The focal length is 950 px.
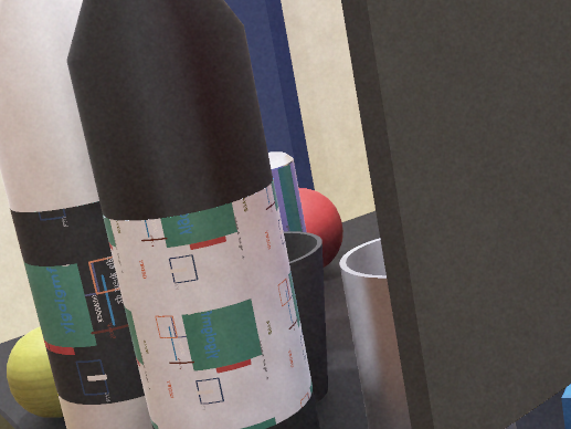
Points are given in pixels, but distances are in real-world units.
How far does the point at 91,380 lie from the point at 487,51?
361mm

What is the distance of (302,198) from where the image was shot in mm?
808

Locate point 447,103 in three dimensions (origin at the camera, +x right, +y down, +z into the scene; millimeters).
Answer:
(39, -27, 231)

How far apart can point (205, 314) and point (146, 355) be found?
44 mm

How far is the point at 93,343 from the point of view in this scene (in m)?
0.526

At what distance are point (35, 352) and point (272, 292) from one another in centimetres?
21.2

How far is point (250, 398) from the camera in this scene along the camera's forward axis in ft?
1.523

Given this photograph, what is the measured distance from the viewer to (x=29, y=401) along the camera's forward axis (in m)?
0.606

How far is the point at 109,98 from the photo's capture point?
432mm

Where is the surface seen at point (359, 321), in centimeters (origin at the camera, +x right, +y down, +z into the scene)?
(3.5, 5.1, 45.1)

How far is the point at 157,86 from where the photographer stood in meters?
0.425

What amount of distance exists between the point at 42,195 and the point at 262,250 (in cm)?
13.2

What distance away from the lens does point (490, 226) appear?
24.5cm

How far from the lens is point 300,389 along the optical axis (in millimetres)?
486

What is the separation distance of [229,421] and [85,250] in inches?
4.93

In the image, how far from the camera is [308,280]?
55.7 centimetres

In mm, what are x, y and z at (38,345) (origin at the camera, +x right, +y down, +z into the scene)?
(-159, 84, 607)
